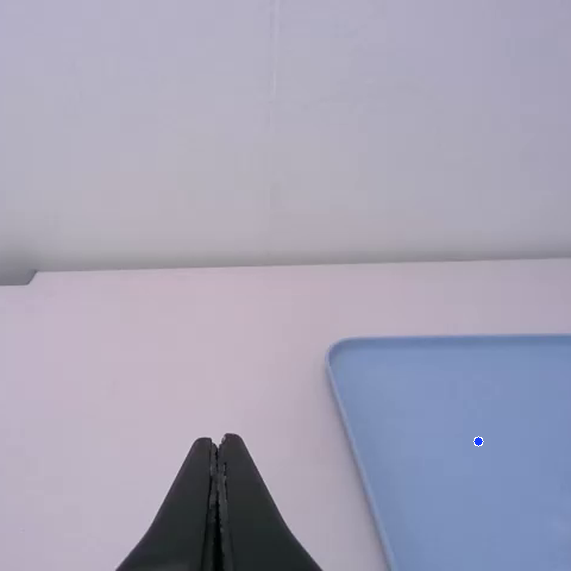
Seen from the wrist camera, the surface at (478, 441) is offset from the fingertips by nineteen centimetres to the right.
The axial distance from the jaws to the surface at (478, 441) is nineteen centimetres.
